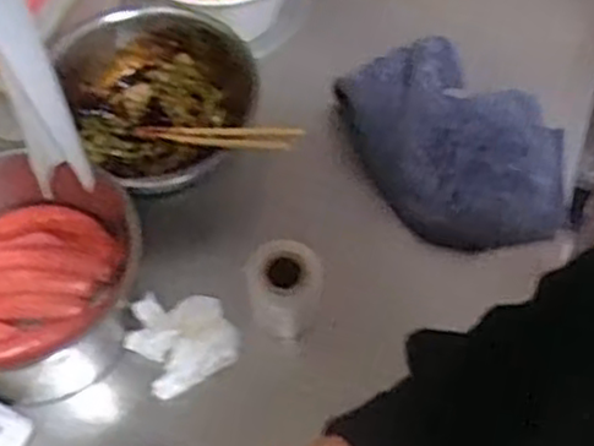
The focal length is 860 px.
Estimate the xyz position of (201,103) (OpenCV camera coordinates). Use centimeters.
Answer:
(-8.4, -10.6, 76.1)

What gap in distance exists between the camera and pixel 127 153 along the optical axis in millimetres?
738

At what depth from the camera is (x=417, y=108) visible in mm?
727

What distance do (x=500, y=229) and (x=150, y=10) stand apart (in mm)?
358

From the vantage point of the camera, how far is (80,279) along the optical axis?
67.3cm

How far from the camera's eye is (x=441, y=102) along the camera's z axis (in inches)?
29.28

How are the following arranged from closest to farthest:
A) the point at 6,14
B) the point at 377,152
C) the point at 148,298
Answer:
the point at 6,14 → the point at 148,298 → the point at 377,152

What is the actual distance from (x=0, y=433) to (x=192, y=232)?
23.0 centimetres

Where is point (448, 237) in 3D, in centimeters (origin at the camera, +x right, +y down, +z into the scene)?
(12.6, 1.2, 70.8)

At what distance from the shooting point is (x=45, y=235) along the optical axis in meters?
0.687

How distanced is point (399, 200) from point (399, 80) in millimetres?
107

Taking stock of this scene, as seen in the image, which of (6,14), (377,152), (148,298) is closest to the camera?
(6,14)

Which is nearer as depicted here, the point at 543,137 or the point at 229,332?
the point at 229,332

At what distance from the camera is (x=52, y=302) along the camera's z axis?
2.173ft

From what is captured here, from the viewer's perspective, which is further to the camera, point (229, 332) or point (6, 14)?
point (229, 332)

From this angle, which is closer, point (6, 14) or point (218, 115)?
point (6, 14)

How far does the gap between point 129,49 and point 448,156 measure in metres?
0.297

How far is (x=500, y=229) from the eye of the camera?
2.301 ft

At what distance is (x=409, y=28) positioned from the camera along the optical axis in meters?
1.167

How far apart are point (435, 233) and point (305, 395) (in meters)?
0.170

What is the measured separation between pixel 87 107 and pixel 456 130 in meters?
0.319

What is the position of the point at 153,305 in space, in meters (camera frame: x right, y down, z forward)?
(-0.103, 0.059, 0.628)

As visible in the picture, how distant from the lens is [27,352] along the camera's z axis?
2.053 ft
